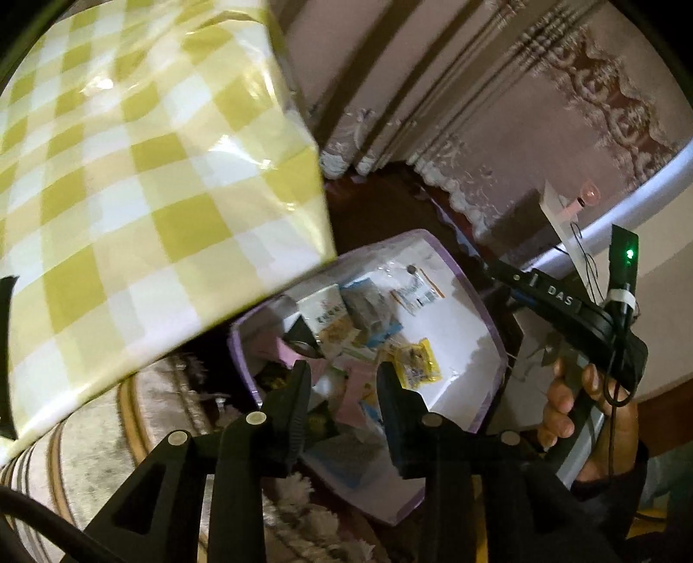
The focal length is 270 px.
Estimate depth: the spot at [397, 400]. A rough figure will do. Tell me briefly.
The spot at [397, 400] sits about 0.09 m away.
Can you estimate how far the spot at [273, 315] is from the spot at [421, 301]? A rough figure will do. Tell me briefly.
My estimate is 0.24 m.
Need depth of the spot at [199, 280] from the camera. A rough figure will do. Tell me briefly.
It's 0.17 m away.
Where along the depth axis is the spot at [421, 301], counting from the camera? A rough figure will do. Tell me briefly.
The camera is 0.41 m from the spot at [421, 301].
